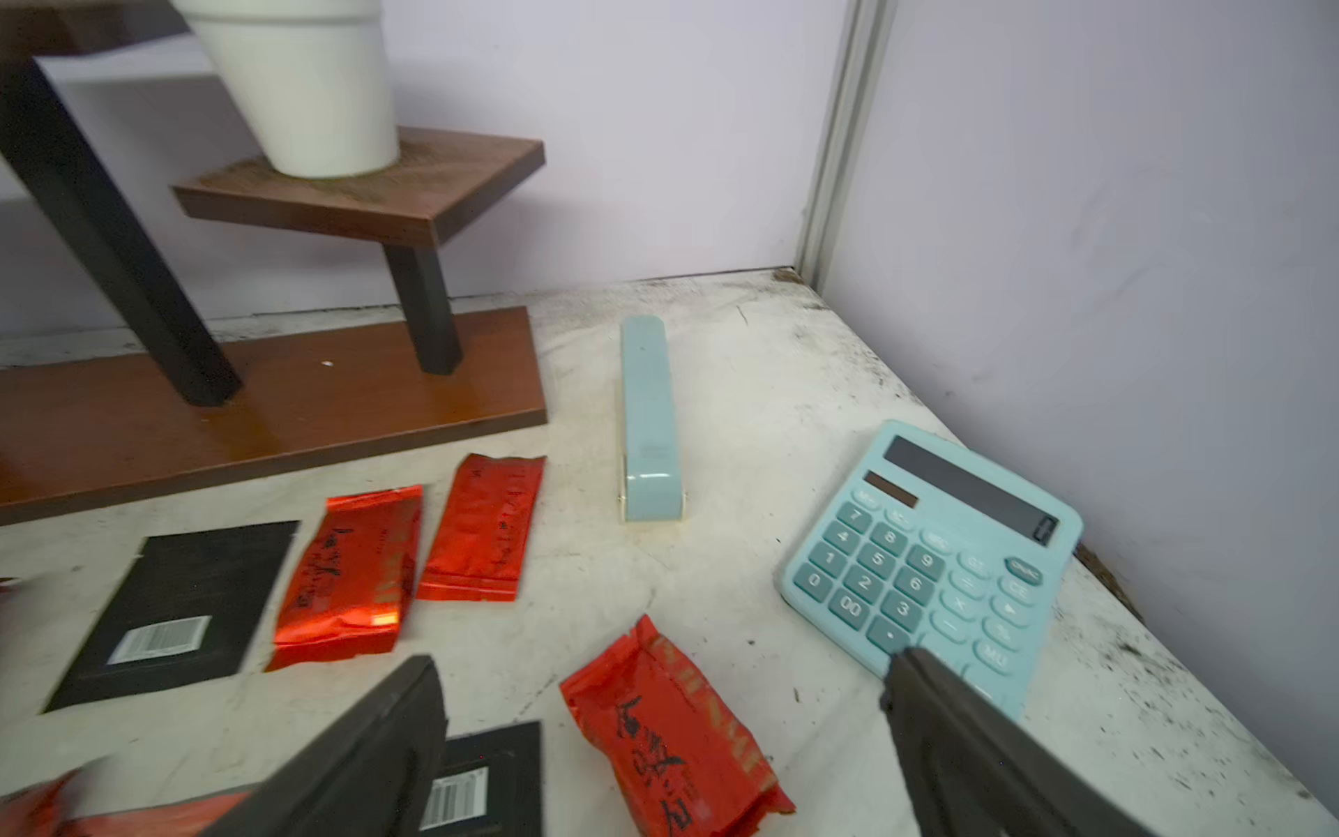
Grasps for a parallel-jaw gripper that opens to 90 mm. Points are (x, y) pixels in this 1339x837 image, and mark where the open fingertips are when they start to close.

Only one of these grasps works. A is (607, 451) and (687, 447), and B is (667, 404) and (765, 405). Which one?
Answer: A

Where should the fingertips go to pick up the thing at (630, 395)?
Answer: [[608, 421], [684, 419]]

